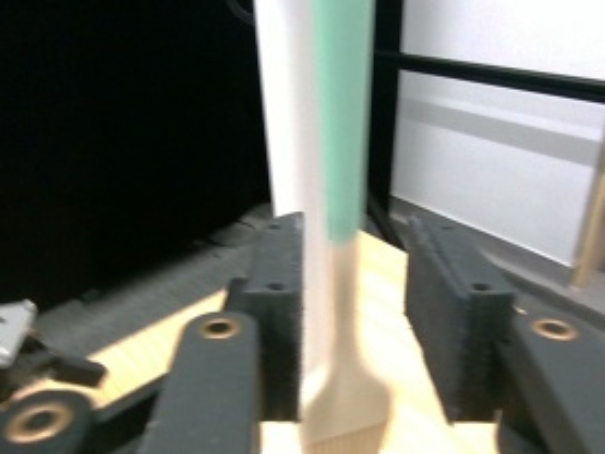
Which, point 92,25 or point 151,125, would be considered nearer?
point 92,25

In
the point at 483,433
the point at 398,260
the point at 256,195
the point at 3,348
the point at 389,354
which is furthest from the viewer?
the point at 256,195

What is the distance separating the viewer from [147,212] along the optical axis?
66.73 inches

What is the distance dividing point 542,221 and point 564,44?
23.58 inches

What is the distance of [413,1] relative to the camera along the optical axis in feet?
5.640

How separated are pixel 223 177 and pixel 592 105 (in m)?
1.286

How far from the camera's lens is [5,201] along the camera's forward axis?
1.353m

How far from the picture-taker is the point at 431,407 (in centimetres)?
43.2

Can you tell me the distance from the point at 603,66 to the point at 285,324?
1.575 metres

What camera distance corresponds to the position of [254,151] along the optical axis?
1.925 meters

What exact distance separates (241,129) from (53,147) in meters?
0.682

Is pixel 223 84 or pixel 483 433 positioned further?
pixel 223 84

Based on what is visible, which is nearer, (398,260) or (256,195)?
(398,260)

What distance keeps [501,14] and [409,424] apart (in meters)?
1.471

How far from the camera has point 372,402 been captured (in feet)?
0.455

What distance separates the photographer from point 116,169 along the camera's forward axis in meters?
1.553

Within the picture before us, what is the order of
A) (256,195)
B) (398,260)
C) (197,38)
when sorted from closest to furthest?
(398,260) < (197,38) < (256,195)

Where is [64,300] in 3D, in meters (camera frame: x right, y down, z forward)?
(-0.794, 0.244, 1.599)

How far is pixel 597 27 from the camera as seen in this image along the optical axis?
128.6 cm

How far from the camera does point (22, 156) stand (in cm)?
133.7

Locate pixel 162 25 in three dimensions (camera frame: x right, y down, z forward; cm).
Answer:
(-43.2, -62.6, 147.1)

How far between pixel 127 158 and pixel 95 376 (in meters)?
1.269

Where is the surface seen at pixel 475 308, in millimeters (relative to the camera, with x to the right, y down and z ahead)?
(27, 13, 72)
